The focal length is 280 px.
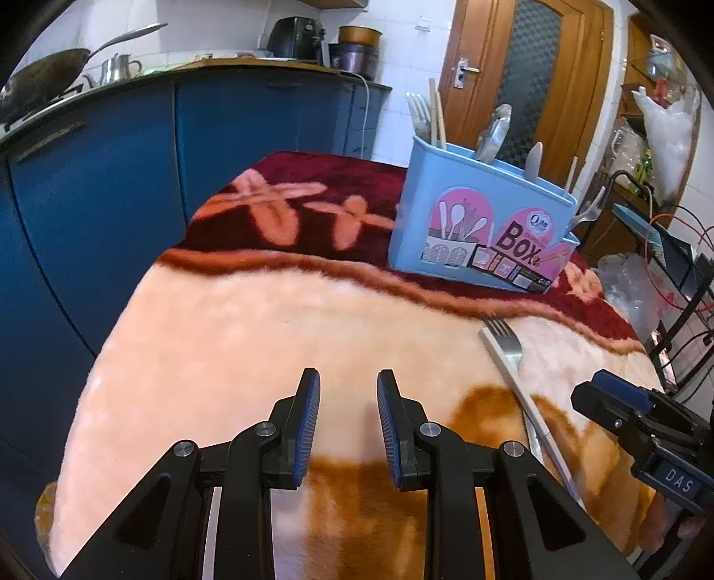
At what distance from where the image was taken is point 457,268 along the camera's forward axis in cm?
22.5

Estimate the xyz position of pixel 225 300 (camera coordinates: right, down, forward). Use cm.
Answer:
(-8.5, -0.4, 17.3)

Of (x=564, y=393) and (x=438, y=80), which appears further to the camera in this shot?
(x=438, y=80)

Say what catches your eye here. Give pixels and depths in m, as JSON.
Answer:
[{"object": "light-blue plastic utensil box", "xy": [482, 222], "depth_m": 0.191}, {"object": "plush peach-and-maroon blanket-covered table", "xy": [267, 312], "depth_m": 0.171}]

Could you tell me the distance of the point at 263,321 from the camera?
16.6cm

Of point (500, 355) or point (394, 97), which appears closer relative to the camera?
point (500, 355)

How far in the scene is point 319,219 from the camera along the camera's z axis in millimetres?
265

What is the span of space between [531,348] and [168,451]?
0.232 metres

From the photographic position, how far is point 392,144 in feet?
4.529

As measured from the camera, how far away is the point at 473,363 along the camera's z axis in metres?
0.167

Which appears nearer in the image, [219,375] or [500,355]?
[219,375]

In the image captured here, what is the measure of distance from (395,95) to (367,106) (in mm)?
244

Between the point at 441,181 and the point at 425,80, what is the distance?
1457 mm

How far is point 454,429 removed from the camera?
0.134m

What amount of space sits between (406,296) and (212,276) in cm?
14.7

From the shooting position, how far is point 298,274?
20.0 cm

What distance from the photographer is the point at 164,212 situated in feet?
1.666

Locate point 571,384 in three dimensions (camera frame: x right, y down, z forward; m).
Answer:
(0.178, 0.064, 0.162)
